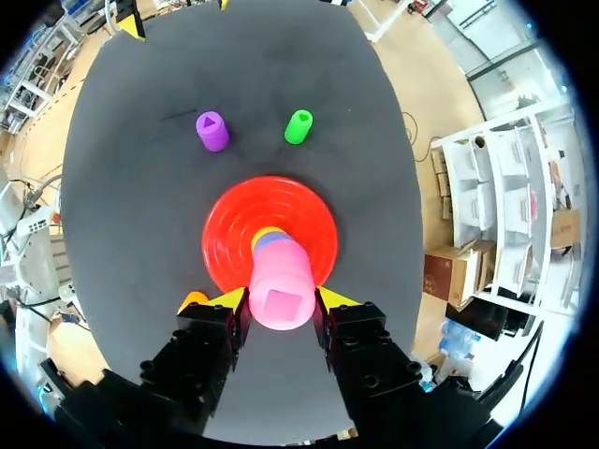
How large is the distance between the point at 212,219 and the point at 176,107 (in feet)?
0.61

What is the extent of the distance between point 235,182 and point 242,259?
96mm

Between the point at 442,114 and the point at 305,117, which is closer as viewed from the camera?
the point at 305,117

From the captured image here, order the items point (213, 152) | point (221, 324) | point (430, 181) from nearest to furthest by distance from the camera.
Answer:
point (221, 324) → point (213, 152) → point (430, 181)

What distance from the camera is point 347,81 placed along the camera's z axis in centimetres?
26.3

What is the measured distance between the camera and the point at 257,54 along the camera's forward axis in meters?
0.24

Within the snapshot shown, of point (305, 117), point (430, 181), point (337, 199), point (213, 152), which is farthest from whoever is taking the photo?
point (430, 181)

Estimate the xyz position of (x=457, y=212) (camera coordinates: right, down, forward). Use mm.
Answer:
(1203, -43, 1036)

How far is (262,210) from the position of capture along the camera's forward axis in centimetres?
22.8

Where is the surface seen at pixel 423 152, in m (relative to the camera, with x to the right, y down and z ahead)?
(0.981, -0.481, 1.143)

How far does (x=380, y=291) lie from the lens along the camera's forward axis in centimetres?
27.8

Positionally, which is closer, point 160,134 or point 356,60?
point 160,134

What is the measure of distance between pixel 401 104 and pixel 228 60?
4.634 ft

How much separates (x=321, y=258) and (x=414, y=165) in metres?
0.23

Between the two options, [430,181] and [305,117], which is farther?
[430,181]

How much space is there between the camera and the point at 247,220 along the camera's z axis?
22.5cm

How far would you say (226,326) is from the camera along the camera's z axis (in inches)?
2.82

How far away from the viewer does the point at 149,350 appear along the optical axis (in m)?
0.23

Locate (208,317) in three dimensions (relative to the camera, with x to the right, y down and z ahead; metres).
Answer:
(-0.036, 0.044, 0.075)

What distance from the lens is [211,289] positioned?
241 mm

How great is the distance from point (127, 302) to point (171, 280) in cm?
11.2

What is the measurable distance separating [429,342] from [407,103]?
2.11 meters

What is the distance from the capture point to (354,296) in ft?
0.89
